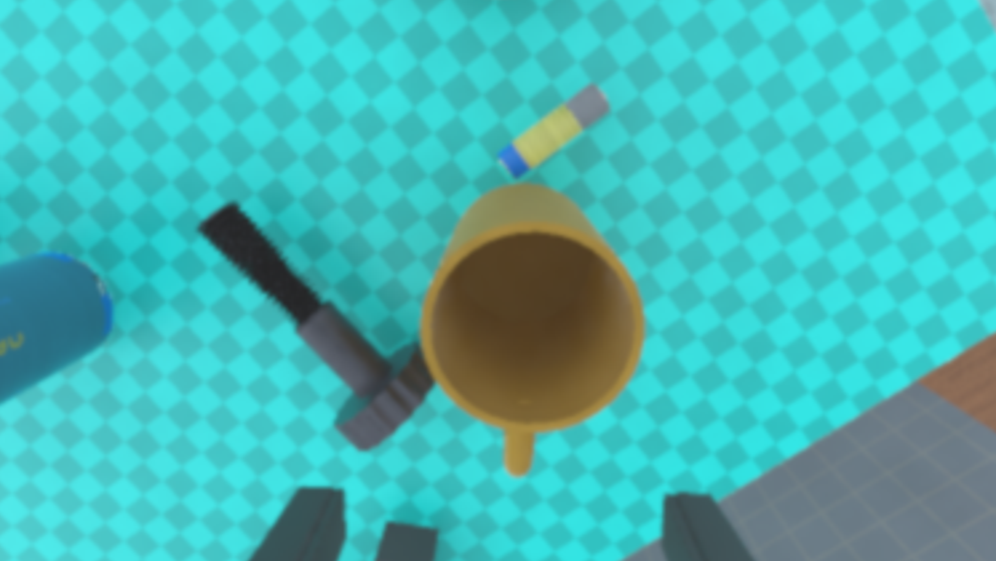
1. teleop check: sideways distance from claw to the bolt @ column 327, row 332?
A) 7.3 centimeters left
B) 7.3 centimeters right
A)
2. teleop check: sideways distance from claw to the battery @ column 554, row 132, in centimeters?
2.0 centimeters right.
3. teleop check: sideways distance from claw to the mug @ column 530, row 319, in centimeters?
1.2 centimeters right.
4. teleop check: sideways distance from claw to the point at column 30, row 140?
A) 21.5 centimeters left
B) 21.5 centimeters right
A)
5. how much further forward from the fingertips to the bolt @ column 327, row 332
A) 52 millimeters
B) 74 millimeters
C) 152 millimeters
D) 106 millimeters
D)
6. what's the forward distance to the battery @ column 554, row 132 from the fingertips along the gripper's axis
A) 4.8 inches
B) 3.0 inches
A)
